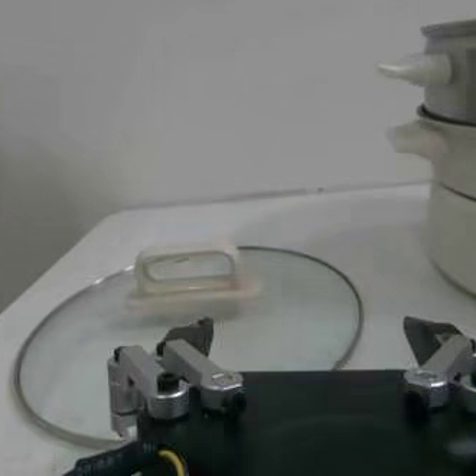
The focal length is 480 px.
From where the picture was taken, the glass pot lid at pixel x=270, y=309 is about 17 inches away.
